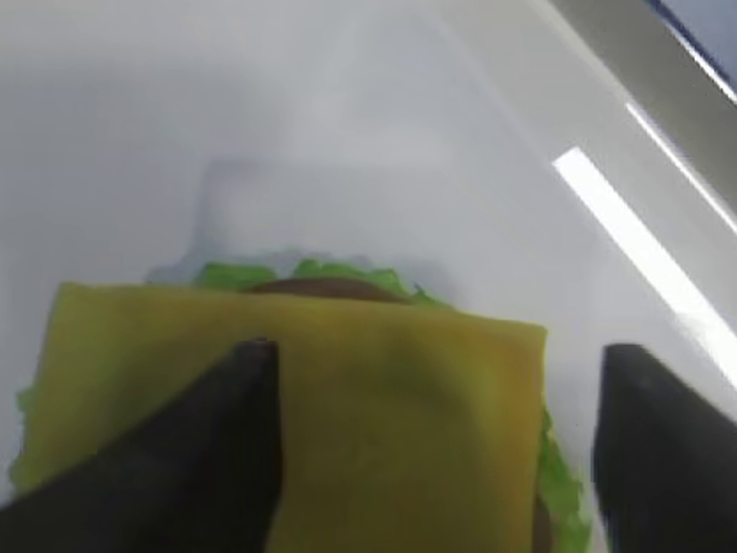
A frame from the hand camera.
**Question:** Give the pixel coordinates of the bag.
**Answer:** I can't spot any bag.

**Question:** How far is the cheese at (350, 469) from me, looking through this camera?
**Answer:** 14.2 cm

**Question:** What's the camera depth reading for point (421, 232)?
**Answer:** 20.0 cm

